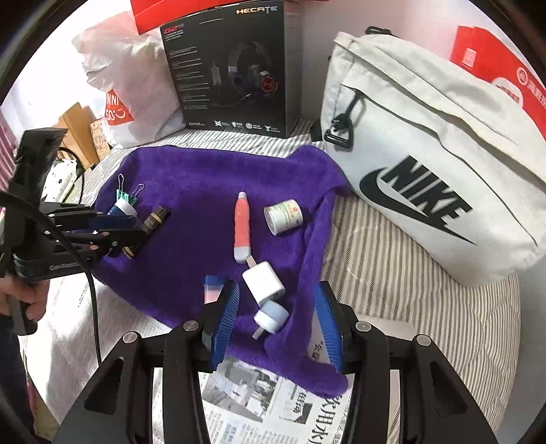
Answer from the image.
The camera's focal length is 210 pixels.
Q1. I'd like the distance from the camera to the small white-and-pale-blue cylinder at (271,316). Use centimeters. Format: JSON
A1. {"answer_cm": 15.7}

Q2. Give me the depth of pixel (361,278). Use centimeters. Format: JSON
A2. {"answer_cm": 19.9}

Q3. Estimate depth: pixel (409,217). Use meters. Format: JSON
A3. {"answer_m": 0.190}

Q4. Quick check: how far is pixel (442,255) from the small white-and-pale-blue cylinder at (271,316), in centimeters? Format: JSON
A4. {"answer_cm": 19.4}

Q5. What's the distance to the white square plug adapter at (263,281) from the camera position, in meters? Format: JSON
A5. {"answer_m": 0.169}

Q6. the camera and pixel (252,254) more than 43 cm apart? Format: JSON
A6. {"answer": false}

